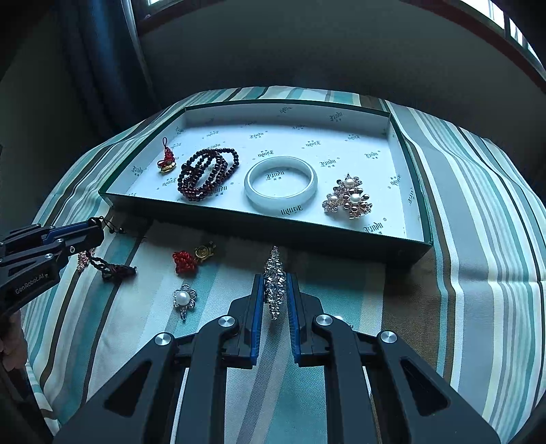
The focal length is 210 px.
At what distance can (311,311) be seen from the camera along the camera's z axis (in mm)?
87

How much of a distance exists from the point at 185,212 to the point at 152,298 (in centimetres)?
7.7

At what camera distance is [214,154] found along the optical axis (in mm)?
215

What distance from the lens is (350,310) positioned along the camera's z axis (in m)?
0.127

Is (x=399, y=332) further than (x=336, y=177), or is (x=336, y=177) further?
(x=336, y=177)

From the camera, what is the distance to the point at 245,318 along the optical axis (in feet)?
0.273

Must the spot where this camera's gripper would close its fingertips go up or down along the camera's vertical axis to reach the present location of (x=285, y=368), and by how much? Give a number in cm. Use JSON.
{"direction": "down", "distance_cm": 5.1}

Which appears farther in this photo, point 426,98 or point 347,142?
point 426,98

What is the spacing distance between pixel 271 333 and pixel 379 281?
0.278 ft

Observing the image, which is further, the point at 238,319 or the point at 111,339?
the point at 111,339

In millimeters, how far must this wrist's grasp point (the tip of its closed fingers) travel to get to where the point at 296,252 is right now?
36

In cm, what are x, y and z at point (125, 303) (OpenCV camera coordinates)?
(-13.2, 6.5, 14.0)

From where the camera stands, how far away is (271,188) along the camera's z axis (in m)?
0.197

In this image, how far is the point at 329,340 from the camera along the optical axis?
0.068 metres

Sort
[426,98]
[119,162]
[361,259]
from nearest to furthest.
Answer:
[361,259] < [119,162] < [426,98]

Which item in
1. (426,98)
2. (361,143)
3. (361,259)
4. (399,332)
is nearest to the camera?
(399,332)

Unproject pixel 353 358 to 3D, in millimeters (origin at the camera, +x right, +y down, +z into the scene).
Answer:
(26, 43, 55)

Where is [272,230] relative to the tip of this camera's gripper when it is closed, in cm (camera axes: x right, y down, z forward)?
(-0.3, -3.6, 1.4)

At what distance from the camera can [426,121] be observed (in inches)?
12.62

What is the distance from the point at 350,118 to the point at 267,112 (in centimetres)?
12.1

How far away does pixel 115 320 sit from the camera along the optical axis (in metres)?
0.130

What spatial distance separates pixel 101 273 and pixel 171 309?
0.105 m

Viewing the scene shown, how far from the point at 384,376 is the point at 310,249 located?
0.358 feet

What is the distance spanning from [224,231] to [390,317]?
0.466 feet

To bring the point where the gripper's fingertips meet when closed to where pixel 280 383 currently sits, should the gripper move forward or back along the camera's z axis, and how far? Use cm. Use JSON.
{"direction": "back", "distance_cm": 2.5}

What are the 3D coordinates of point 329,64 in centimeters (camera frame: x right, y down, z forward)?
(17.6, -53.2, 50.5)

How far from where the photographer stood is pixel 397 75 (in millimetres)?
451
